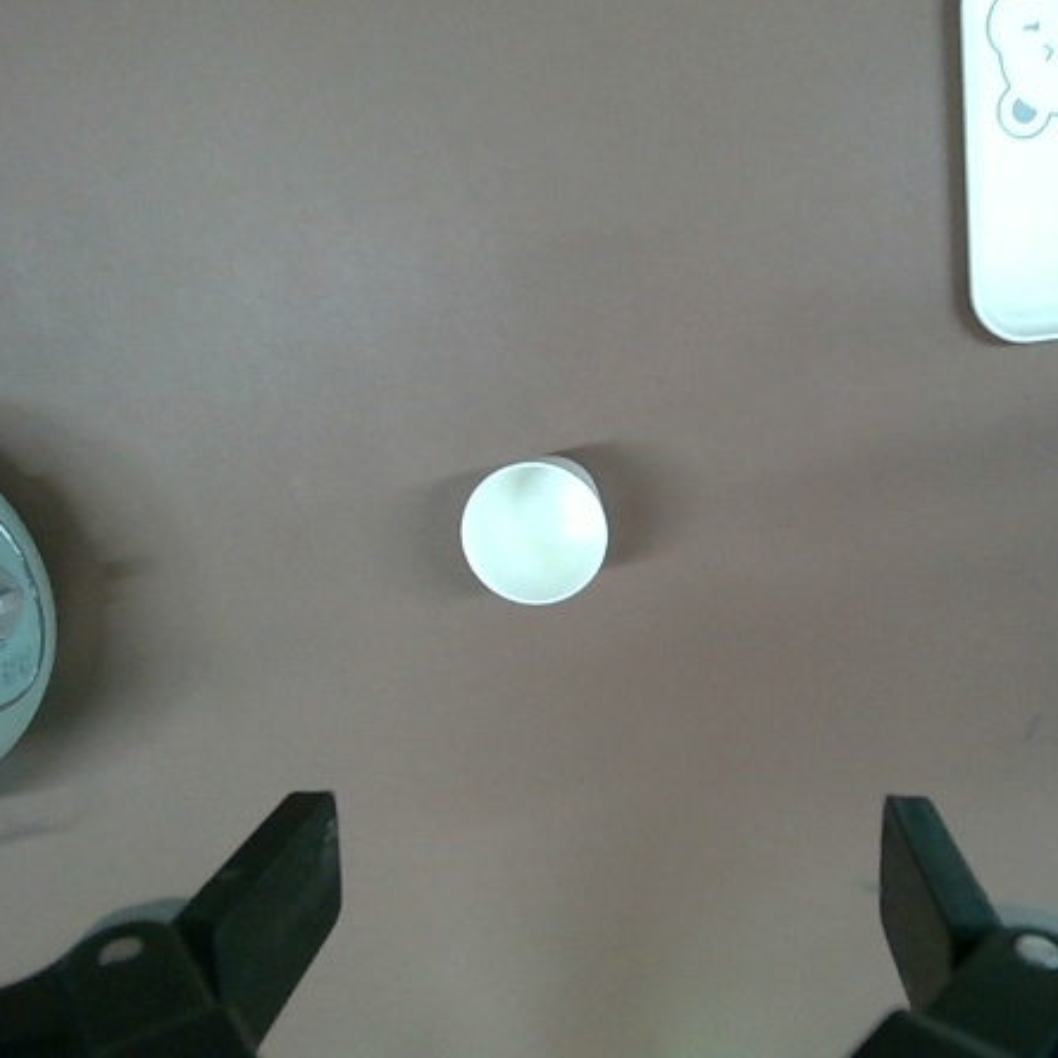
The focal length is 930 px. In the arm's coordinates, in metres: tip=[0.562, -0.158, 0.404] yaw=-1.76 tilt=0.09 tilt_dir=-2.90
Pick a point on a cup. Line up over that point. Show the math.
Cup: pixel (534, 520)
Where the gripper would land: (624, 483)
Offset right in the image ≈ -0.047 m
Offset up in the image ≈ -0.005 m
Image right, in the arm's axes = (cos(yaw), sin(yaw)) = (cos(-1.76), sin(-1.76)) = (-0.188, -0.982)
Image up, in the arm's axes = (-sin(yaw), cos(yaw)) = (0.982, -0.188)
Move = offset right · image right + offset up · image up = -0.047 · (-0.188, -0.982) + (-0.005) · (0.982, -0.188) = (0.004, 0.047) m
Target = tip + move = (0.562, -0.158) + (0.004, 0.047) = (0.566, -0.111) m
Length of the move = √(0.004² + 0.047²) = 0.047 m
Lined up to begin with (within 0.02 m)? 0.047 ≥ 0.02, so no
